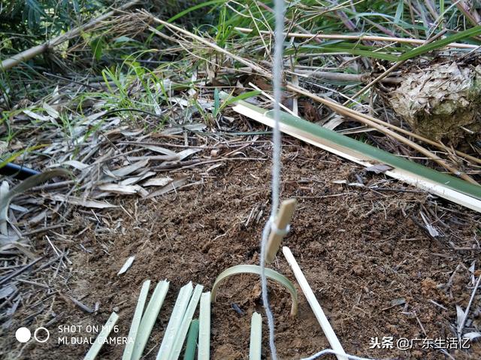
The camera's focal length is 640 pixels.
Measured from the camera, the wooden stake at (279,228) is 743 millimetres away.
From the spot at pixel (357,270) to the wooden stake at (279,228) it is 233 millimetres.
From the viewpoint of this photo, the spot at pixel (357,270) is 926 millimetres away.
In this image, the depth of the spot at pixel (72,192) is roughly 1073 millimetres.
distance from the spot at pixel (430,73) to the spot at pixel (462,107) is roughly 82 millimetres
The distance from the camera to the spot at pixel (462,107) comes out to 1017 millimetres.
